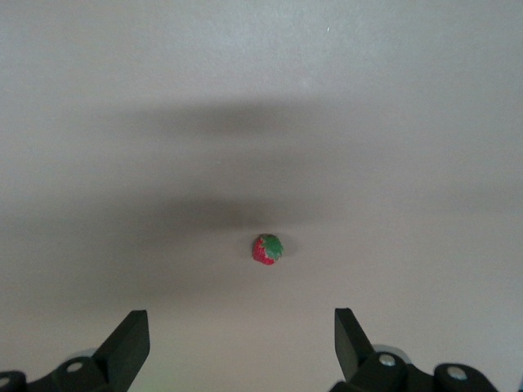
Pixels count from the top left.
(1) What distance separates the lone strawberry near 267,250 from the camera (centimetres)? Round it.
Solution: 35 cm
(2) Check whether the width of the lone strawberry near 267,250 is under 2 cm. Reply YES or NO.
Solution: NO
